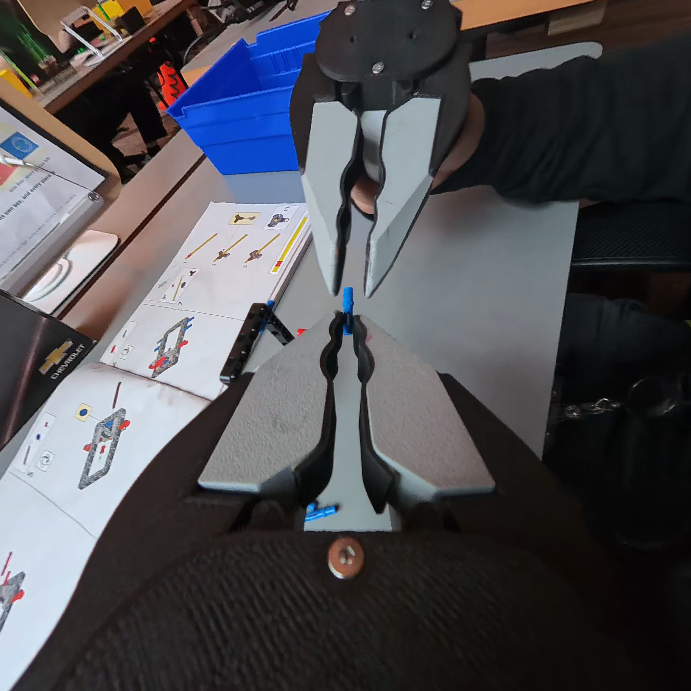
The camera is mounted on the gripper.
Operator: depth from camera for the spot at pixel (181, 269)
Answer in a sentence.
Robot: From the lens, the spot at pixel (181, 269) is about 40 cm away.
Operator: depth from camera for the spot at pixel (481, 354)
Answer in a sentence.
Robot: From the lens, the spot at pixel (481, 354) is about 23 cm away.
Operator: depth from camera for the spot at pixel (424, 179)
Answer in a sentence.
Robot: From the lens, the spot at pixel (424, 179) is about 14 cm away.
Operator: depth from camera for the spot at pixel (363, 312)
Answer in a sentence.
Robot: From the lens, the spot at pixel (363, 312) is about 28 cm away.
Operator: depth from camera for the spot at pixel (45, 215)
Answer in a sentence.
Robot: From the lens, the spot at pixel (45, 215) is about 40 cm away.
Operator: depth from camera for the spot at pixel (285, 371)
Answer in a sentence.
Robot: From the lens, the spot at pixel (285, 371) is about 10 cm away.
